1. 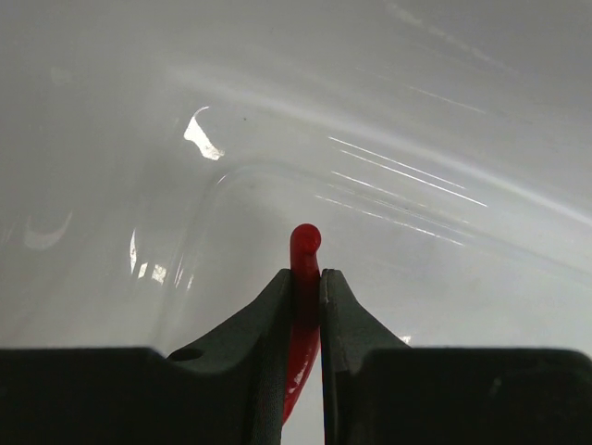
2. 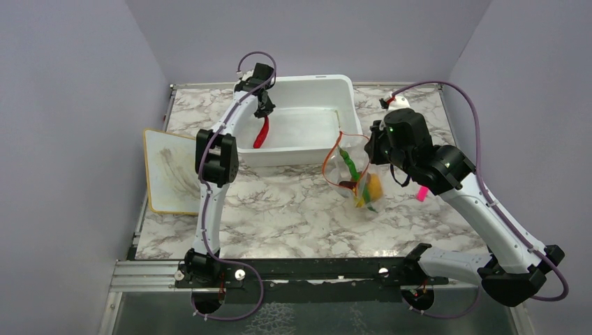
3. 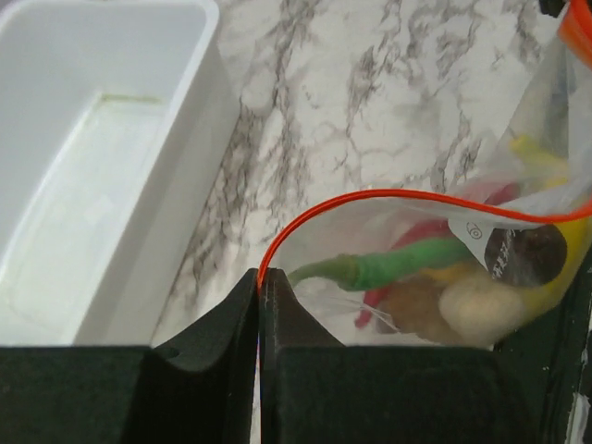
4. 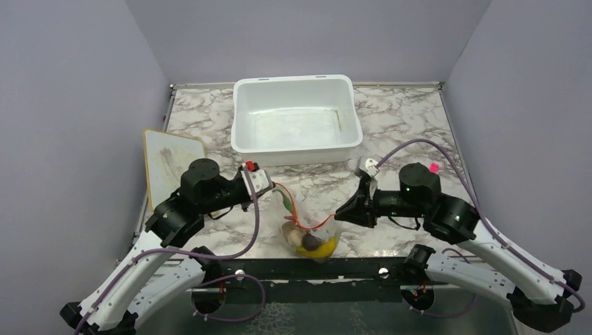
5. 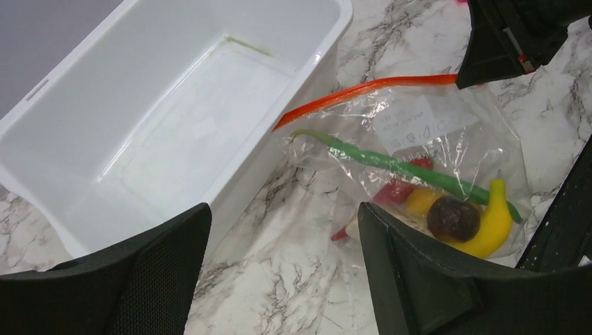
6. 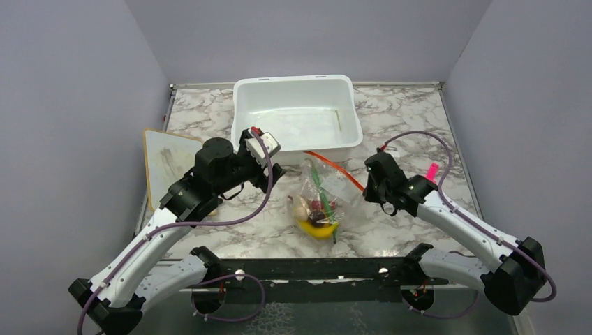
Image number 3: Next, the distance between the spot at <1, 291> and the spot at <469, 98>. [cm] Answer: approx. 61.7 cm
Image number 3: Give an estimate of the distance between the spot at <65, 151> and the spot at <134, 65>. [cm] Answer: approx. 16.5 cm
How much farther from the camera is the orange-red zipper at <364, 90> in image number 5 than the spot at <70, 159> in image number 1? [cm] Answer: 18.2 cm
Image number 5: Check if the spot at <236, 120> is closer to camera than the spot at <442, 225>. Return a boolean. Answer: false
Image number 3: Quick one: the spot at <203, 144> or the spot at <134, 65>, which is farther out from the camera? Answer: the spot at <134, 65>
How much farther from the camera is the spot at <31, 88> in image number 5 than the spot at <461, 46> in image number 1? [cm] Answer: 32.6 cm
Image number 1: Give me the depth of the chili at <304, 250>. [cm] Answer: approx. 14.7 cm
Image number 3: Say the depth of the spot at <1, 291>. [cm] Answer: approx. 49.5 cm
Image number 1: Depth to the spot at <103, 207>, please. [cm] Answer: approx. 17.8 cm
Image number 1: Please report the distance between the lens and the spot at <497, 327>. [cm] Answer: approx. 22.1 cm
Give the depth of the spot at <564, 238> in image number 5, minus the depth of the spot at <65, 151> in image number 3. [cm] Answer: -19.9 cm
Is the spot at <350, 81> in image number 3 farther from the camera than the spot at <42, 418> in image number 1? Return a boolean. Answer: true
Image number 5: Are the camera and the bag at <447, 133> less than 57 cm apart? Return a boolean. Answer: true
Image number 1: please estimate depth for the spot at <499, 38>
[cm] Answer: approx. 17.8 cm
